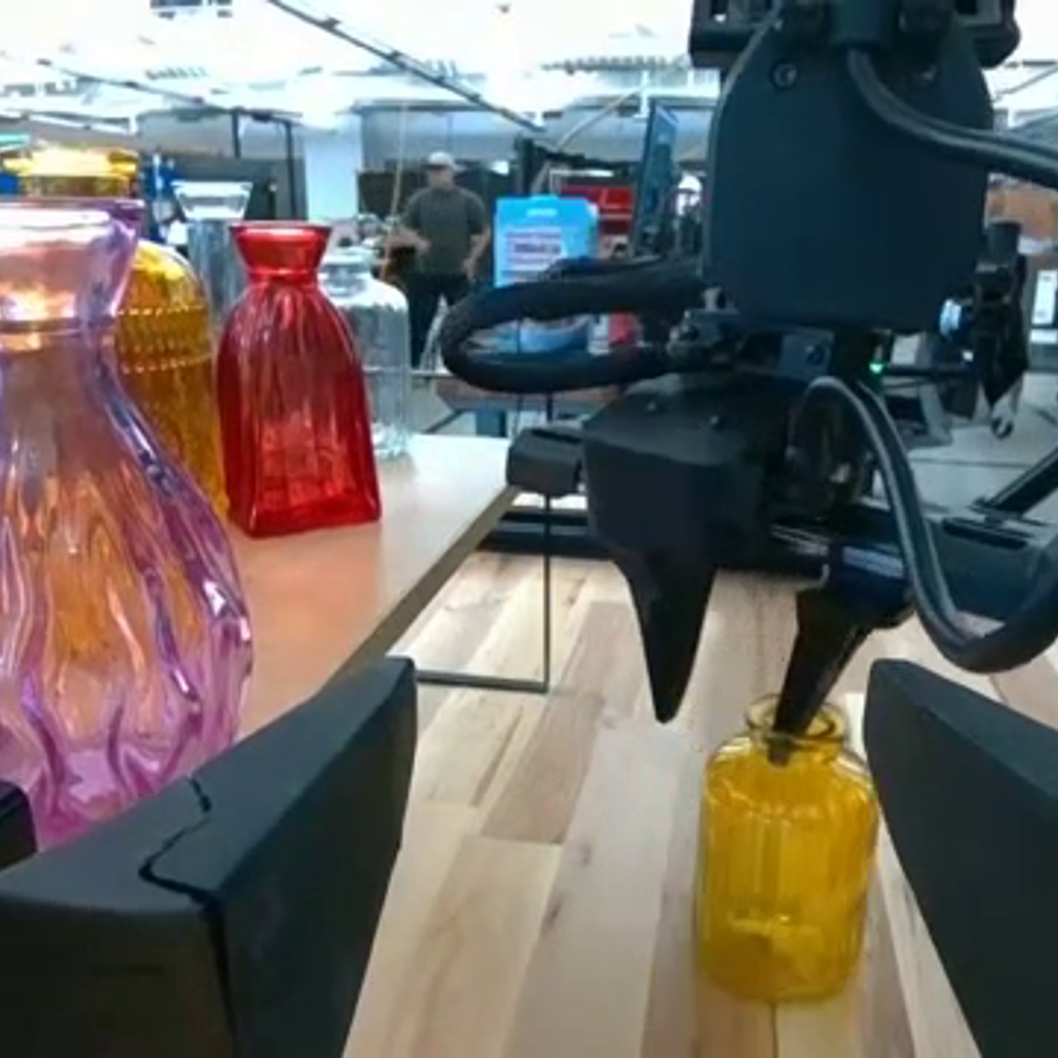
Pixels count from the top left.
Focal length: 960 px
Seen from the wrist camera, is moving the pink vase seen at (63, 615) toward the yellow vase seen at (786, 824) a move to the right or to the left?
right
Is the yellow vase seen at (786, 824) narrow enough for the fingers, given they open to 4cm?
no
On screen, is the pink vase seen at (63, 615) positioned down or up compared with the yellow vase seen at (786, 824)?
up
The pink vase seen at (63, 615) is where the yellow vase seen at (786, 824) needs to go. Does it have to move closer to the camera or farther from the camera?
closer
